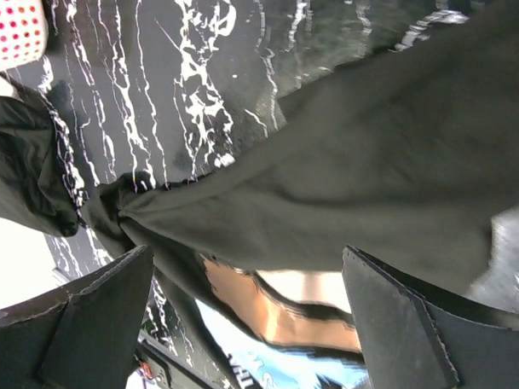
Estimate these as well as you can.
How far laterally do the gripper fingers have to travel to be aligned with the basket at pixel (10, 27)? left 0.229 meters
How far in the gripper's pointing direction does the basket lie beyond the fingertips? about 0.260 meters
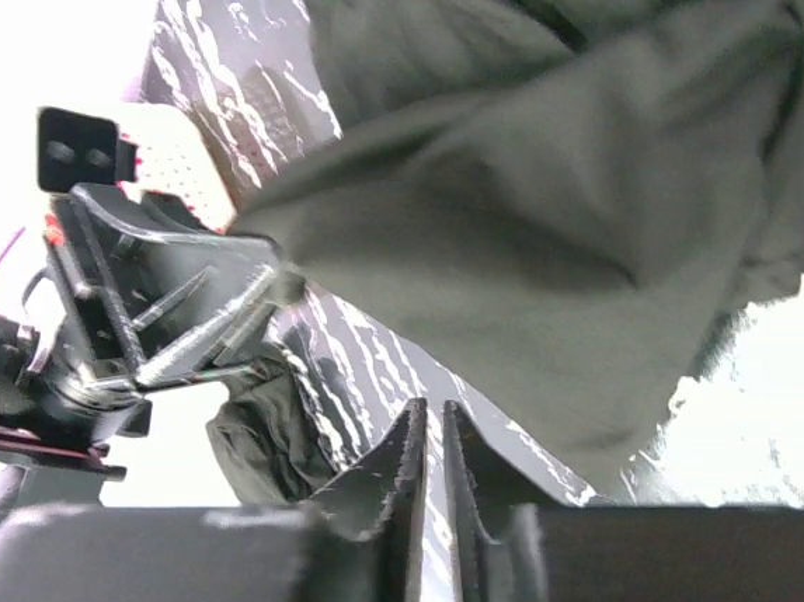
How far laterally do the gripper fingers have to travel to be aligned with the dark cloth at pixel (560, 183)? right 0.046 meters
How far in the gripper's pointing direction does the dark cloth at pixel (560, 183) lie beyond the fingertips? about 0.090 meters
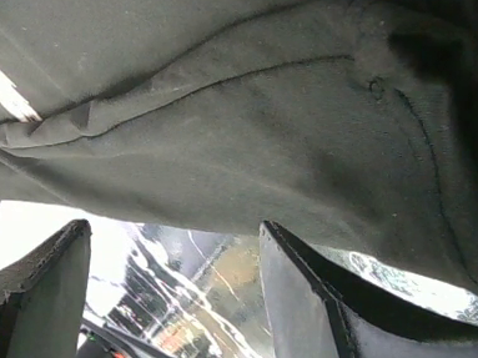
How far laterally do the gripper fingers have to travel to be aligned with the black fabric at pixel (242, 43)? right 0.019 meters
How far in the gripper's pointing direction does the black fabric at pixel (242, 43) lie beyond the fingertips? about 0.024 meters
